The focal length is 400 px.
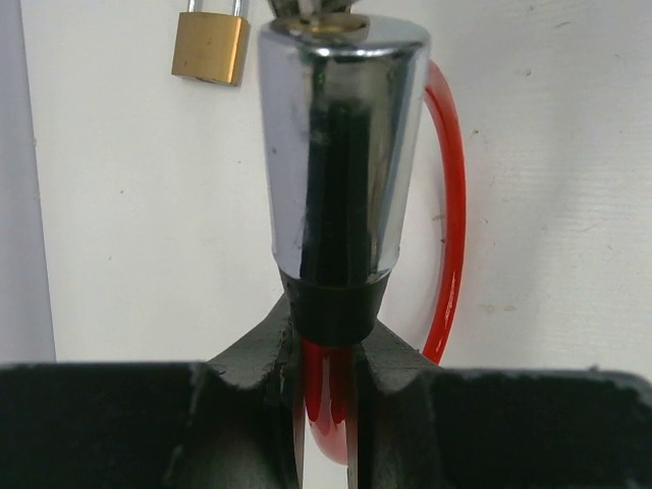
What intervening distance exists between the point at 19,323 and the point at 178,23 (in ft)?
1.330

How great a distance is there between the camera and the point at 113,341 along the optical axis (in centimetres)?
44.1

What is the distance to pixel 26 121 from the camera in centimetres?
46.5

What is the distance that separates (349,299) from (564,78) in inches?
8.94

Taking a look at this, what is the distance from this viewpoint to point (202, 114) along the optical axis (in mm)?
347

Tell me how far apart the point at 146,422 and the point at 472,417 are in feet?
0.087

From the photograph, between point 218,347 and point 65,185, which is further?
point 65,185

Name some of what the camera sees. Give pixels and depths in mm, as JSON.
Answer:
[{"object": "chrome cylinder", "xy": [341, 153], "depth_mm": 59}]

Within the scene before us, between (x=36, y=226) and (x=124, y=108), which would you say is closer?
(x=124, y=108)

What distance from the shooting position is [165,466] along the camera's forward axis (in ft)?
0.110

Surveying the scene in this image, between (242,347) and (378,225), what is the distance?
4.2cm

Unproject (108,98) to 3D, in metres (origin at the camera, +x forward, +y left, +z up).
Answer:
(0.396, 0.218, 0.151)

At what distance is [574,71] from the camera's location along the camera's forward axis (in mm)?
226

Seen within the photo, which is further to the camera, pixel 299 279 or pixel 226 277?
pixel 226 277

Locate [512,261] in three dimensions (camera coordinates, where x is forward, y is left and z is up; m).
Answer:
(0.252, -0.118, -0.008)

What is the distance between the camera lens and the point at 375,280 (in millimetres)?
80

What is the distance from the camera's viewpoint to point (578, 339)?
0.793ft

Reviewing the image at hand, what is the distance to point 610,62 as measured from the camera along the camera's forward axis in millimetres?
218
